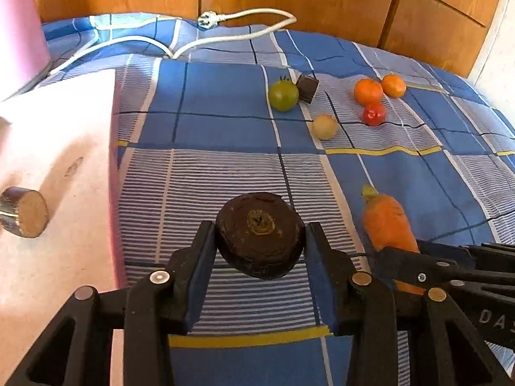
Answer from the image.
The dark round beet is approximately 4 cm in width.
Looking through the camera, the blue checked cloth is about 23 cm away.
